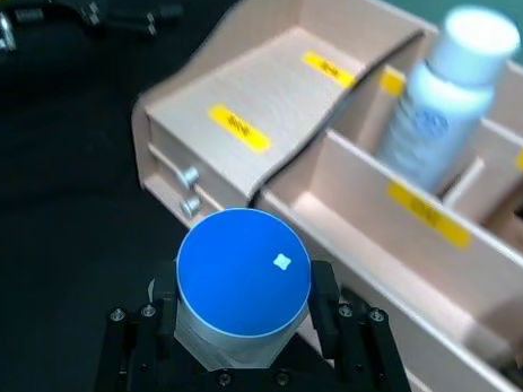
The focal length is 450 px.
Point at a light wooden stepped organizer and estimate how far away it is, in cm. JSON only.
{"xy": [470, 284], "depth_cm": 25.0}
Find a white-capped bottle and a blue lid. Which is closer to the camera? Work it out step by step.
White-capped bottle: at (445, 98), depth ~ 22.2 cm
Blue lid: at (242, 262), depth ~ 15.4 cm
Compare the depths: 15.4 < 22.2
Closer to the camera: blue lid
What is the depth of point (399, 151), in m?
0.255
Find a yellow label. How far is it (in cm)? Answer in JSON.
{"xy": [242, 129], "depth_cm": 30.6}
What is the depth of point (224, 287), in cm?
14.8
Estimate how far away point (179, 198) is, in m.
0.353
